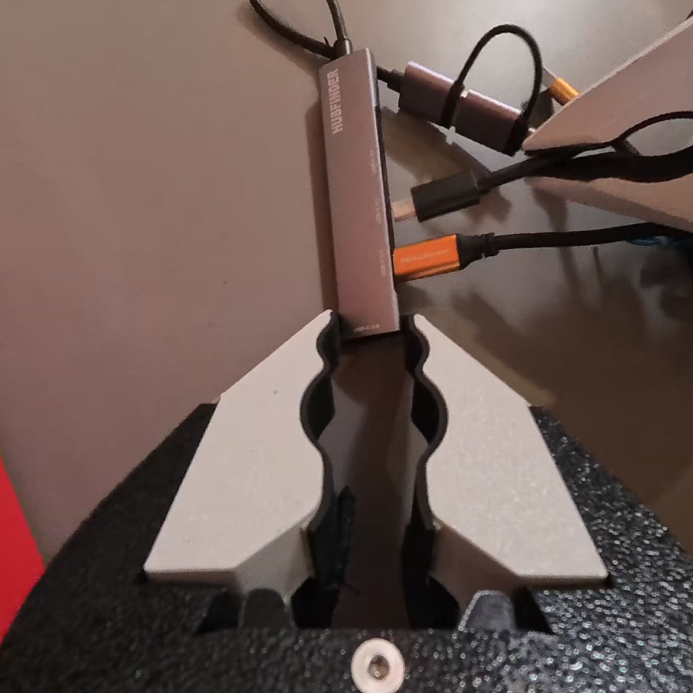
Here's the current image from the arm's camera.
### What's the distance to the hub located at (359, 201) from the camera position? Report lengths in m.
Close to 0.153 m.

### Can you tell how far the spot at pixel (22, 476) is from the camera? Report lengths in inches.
Close to 5.5 in.

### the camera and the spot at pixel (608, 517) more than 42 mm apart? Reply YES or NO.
YES

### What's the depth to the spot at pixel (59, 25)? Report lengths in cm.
Roughly 17.7 cm from the viewpoint.

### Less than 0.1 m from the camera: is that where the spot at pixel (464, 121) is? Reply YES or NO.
NO

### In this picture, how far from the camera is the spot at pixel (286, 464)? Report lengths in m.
Its depth is about 0.080 m.

